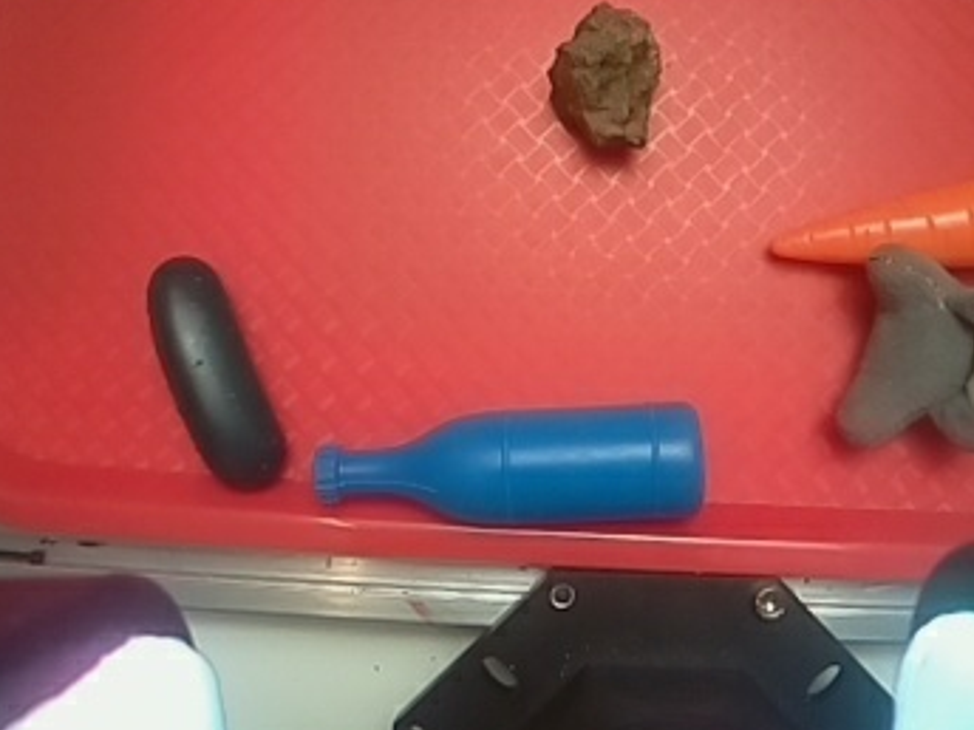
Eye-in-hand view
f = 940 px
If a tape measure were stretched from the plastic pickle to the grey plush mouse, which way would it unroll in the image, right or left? right
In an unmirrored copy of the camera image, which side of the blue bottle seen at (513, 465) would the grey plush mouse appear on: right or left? right
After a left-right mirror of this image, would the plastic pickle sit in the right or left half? right
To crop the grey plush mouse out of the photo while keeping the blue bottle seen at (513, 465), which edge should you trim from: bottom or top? top
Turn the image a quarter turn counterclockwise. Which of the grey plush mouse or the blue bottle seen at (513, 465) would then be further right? the blue bottle
